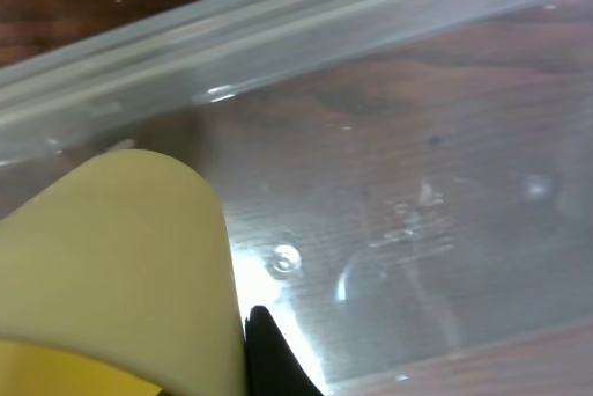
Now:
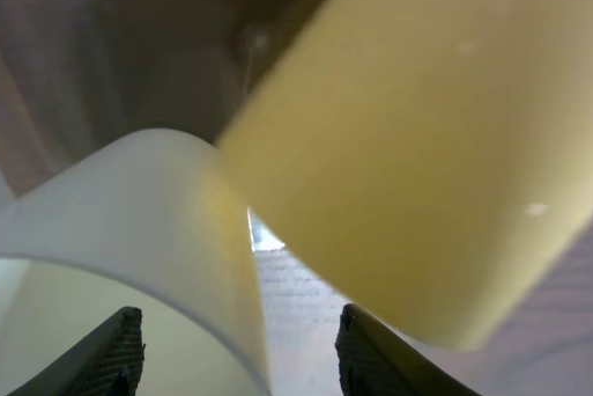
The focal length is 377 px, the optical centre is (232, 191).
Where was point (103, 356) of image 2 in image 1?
on the gripper
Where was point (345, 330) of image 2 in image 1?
on the gripper
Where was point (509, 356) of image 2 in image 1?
out of view
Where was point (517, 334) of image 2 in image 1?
out of view
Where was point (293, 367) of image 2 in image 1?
out of view
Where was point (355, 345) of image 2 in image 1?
on the gripper
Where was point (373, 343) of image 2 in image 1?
on the gripper
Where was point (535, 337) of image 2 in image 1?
out of view
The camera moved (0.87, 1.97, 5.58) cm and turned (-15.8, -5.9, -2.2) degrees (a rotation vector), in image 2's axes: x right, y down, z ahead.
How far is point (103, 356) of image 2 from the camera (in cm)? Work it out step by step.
Same point in image 1: it moves with the camera, so can't triangulate
Depth ≈ 7.0 cm
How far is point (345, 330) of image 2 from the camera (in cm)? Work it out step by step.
Same point in image 1: it moves with the camera, so can't triangulate
Depth ≈ 8.9 cm
